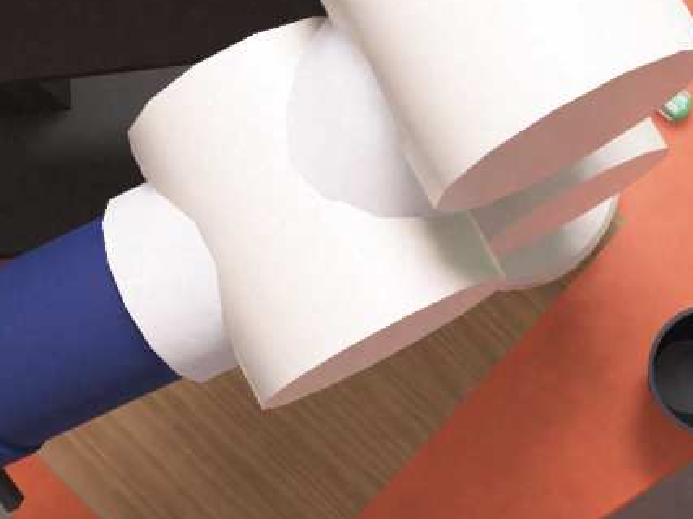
<question>For this image, determine the depth of pixel (5, 159). Give it in cm.</question>
<answer>77.9</answer>
<question>Tell me: the monitor @ (15, 8) or pixel (658, 223), which is nearer the camera?</question>
<answer>monitor @ (15, 8)</answer>
<question>how much behind pixel (17, 60) is pixel (21, 245)
Give it in cm.</question>
<answer>12.1</answer>
<question>What's the depth to pixel (33, 55) in cm?</question>
<answer>64.3</answer>
<question>dist pixel (33, 55) to the monitor @ (15, 8) in cm?</question>
<answer>6.8</answer>
<question>Please tell me the depth of pixel (88, 54) as seen from the camera. Give it in cm.</question>
<answer>64.7</answer>
<question>What's the straight distance from pixel (21, 245) over to pixel (5, 159) in cm?</question>
<answer>5.7</answer>
